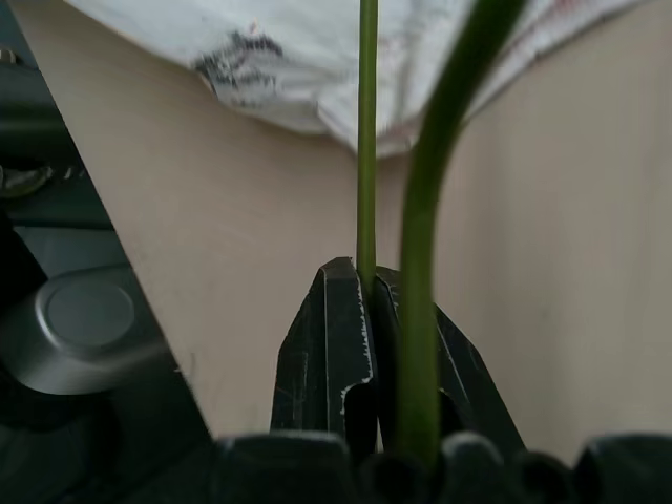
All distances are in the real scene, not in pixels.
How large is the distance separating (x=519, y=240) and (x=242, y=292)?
0.363ft

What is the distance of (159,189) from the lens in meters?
0.170

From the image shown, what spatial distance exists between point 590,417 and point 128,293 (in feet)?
1.024

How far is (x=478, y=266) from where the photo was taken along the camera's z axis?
16.2cm

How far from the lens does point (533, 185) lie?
169 millimetres

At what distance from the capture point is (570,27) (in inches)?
7.14

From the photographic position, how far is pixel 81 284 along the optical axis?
0.310 m

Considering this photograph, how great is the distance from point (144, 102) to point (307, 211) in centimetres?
8.5

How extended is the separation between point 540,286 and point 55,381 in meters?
0.302

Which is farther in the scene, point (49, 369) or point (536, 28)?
point (49, 369)

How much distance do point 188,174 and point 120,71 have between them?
0.056 meters

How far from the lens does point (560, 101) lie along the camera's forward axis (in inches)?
6.96

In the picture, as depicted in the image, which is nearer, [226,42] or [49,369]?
[226,42]

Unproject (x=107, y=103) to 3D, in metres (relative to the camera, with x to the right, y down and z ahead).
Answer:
(-0.095, -0.063, 0.176)

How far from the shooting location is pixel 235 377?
0.510 ft

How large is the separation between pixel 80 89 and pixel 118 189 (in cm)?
4.8

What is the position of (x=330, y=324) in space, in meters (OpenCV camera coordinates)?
(0.000, 0.012, 0.068)

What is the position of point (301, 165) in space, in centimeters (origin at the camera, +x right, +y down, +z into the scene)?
(-1.2, -3.5, 16.9)

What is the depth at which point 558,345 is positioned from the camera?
0.508 feet

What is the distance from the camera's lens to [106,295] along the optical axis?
31.6 cm
